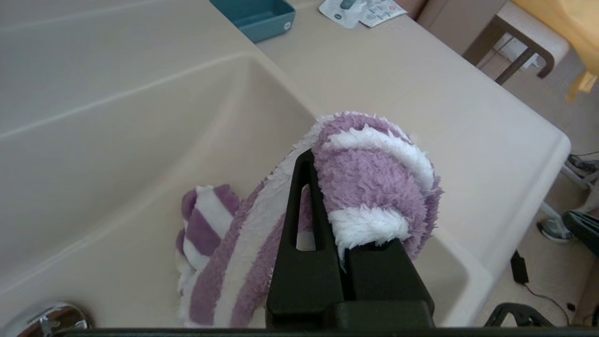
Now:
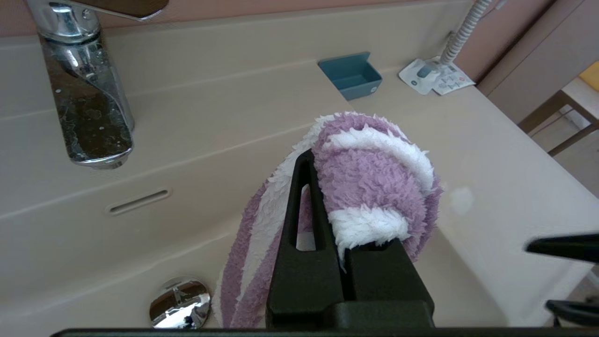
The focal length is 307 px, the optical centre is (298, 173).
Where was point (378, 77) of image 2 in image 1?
[290, 9]
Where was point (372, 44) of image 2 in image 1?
out of view
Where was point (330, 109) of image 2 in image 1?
[224, 49]
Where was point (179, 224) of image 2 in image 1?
[36, 232]
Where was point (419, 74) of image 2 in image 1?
[342, 5]
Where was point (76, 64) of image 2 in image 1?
out of view
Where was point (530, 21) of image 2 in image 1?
out of view
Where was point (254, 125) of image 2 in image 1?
[115, 81]
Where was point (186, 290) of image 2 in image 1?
[59, 318]
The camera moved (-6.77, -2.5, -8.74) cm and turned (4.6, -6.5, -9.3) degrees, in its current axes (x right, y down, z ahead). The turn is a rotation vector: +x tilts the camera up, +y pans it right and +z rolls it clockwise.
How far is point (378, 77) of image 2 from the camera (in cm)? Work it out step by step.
In image 1: (290, 9)
Lens distortion: small
Corrected for the turn = (290, 9) rotated by (-4.6, 6.5, 9.3) degrees = (348, 42)
Disparity in y = 42 − 77 = -35 px
Pixels from centre = 42 − 173 = -131 px
Depth = (focal length × move down − pixels from centre × move ahead) ÷ disparity = (307 × (-2.5) − (-131) × (-8.74)) ÷ (-35) = (-767.5 − 1144.94) ÷ (-35) = -1912.44 ÷ (-35) = 54.6 cm
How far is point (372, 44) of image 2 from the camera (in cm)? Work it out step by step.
In image 1: out of view, so can't triangulate
Estimated depth ≈ 54.6 cm
